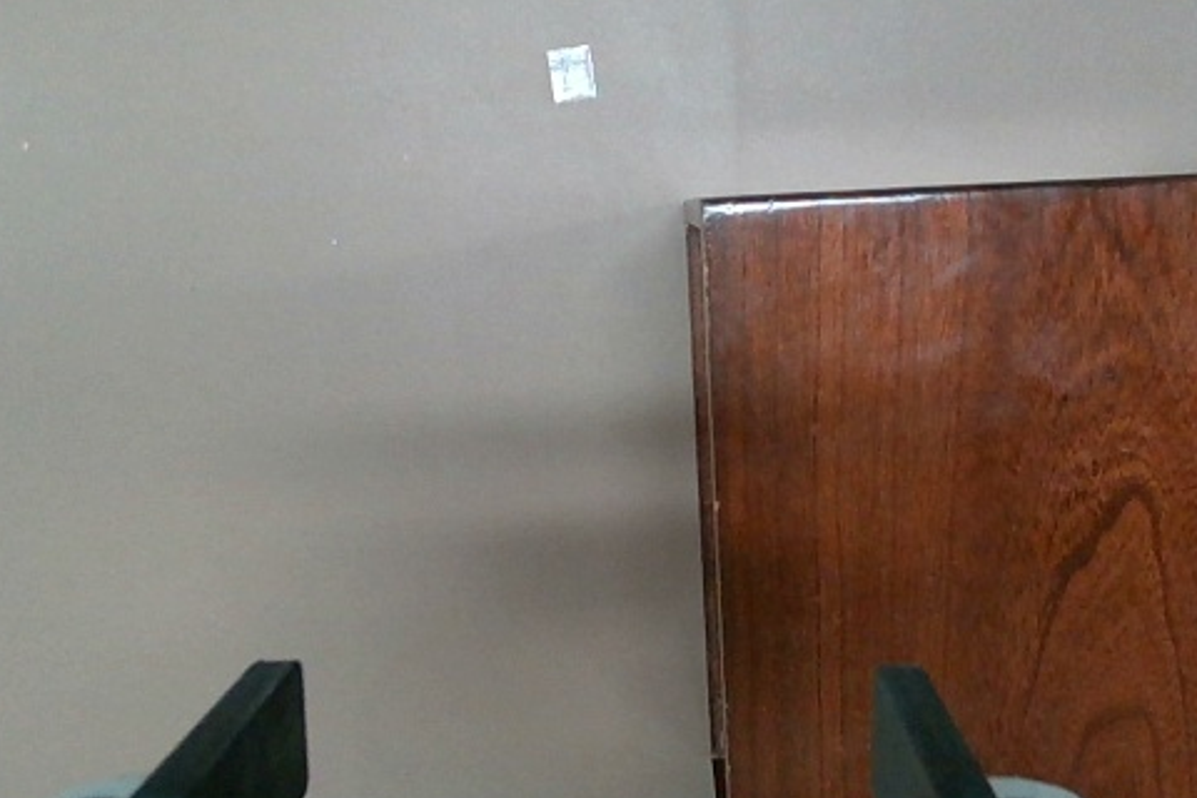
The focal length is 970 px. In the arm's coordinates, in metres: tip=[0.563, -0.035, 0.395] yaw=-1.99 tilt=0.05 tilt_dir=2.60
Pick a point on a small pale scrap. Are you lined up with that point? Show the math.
Small pale scrap: pixel (574, 61)
Where the gripper would land: (638, 334)
Error right in the image ≈ -0.033 m
Error up in the image ≈ 0.155 m
Image right, in the arm's axes = (cos(yaw), sin(yaw)) = (cos(-1.99), sin(-1.99)) = (-0.407, -0.913)
Image up, in the arm's axes = (-sin(yaw), cos(yaw)) = (0.913, -0.407)
Move = error right × image right + error up × image up = -0.033 × (-0.407, -0.913) + 0.155 × (0.913, -0.407) = (0.155, -0.033) m
Goal = tip + move = (0.563, -0.035) + (0.155, -0.033) = (0.718, -0.068) m
Distance to move = √(0.155² + (-0.033)²) = 0.158 m
Lined up (within 0.02 m)? 0.158 ≥ 0.02, so no
